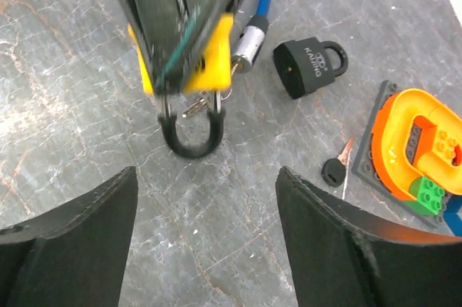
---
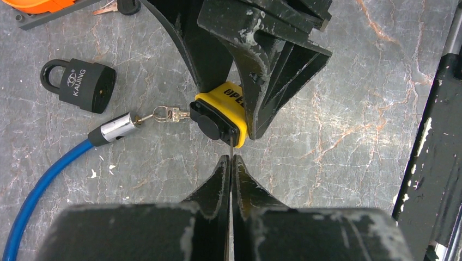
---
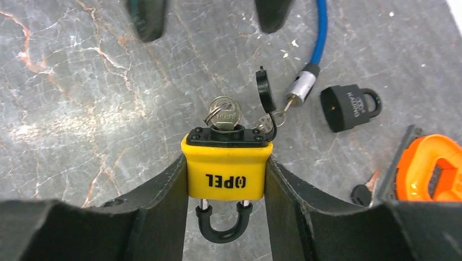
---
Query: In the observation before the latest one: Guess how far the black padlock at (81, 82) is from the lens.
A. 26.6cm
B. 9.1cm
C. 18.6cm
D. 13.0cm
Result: A
